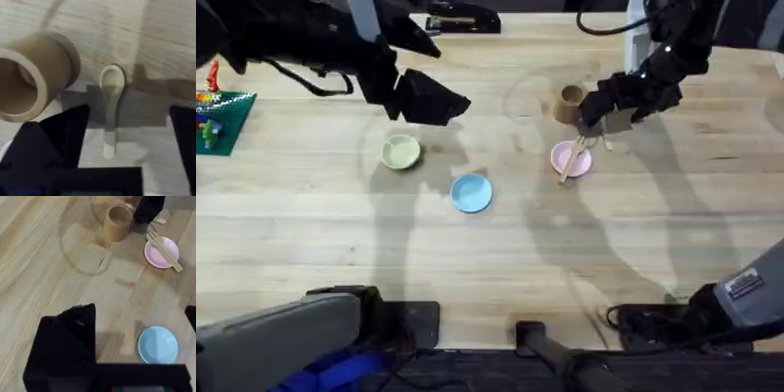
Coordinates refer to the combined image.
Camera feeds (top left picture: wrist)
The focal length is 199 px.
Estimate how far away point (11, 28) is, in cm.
18.0
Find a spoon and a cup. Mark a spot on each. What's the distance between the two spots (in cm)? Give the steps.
Spoon: at (110, 101), depth ~ 20.4 cm
Cup: at (16, 76), depth ~ 17.9 cm
Offset across the image ~ 8.6 cm
Depth offset = 20.4 - 17.9 = 2.5 cm
Total distance = sqrt(offset across the image**2 + depth offset**2) = sqrt(8.6**2 + 2.5**2) = 9.0 cm
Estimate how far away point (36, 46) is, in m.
0.151
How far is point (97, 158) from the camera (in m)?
0.238
